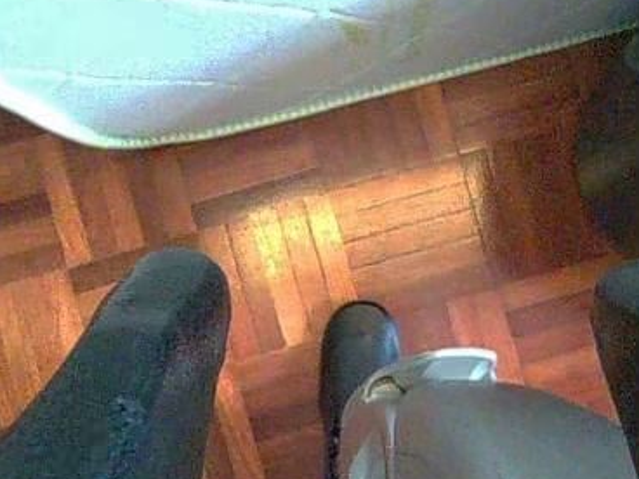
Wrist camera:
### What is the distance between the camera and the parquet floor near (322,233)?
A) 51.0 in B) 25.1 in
B

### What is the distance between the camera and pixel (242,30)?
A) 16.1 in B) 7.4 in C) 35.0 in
A

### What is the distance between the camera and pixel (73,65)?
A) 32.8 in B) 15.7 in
B

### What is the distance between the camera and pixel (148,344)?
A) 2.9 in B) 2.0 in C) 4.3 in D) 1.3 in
A

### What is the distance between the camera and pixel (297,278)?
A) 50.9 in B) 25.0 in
B

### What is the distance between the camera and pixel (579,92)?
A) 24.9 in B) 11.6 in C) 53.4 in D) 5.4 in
A

